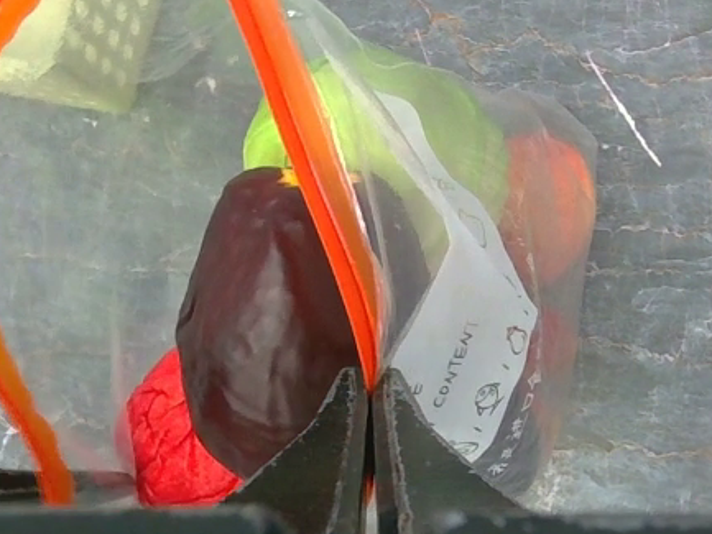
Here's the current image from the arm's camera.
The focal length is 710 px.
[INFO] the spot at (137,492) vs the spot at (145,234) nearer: the spot at (137,492)
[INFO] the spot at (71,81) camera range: 0.347 meters
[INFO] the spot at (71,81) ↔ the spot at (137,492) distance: 0.215 meters
